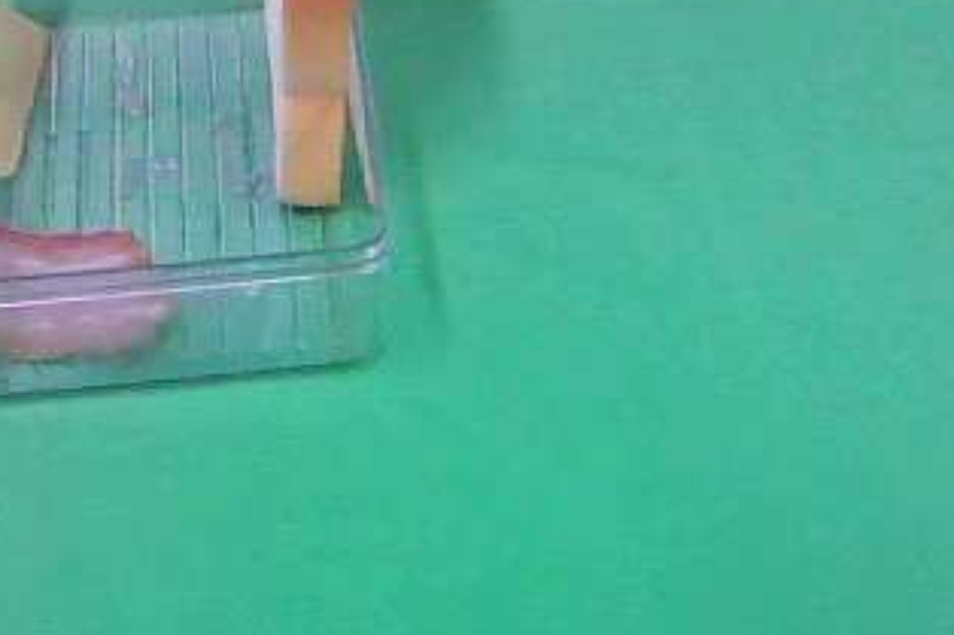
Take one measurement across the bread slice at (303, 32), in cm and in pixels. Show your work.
Physical span ≈ 2.4 cm
Endpoints: (267, 30), (349, 36)
Span in the image = sqrt((349 - 267)^2 + (36 - 30)^2) = 82 px
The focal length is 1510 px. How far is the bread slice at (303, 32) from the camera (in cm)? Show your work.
Depth = focal length * physical span / span in the image = 1510 * 2.4 / 82 = 44.2 cm
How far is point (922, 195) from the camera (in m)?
0.476
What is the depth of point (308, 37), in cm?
43.0
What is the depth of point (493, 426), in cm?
42.8
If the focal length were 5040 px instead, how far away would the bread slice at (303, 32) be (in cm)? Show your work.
Depth = focal length * physical span / span in the image = 5040 * 2.4 / 82 = 147.5 cm
